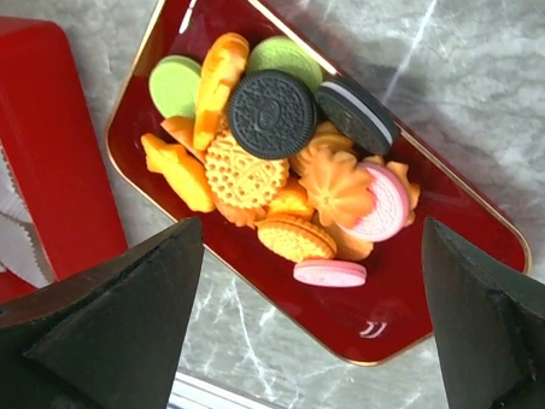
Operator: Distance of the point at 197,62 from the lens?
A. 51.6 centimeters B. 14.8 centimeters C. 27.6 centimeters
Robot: C
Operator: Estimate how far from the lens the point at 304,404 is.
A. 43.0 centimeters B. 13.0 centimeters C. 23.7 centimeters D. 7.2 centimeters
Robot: A
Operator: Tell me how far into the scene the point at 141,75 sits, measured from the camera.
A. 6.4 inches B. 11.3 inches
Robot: B
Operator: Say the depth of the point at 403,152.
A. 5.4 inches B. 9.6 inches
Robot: B
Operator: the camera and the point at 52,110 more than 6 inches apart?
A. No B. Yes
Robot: B
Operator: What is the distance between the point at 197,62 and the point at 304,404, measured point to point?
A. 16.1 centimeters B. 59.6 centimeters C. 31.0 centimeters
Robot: C
